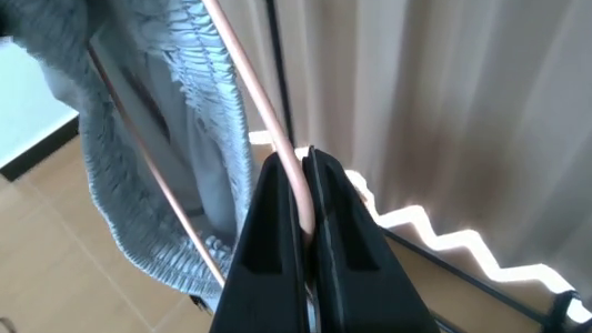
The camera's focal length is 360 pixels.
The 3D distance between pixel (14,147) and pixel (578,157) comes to 1900 mm.
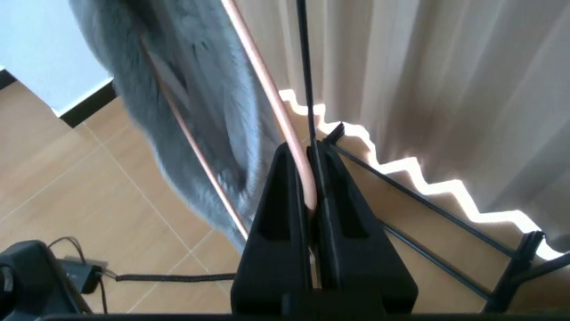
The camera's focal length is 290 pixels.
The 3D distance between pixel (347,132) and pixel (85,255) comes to 1137 mm.
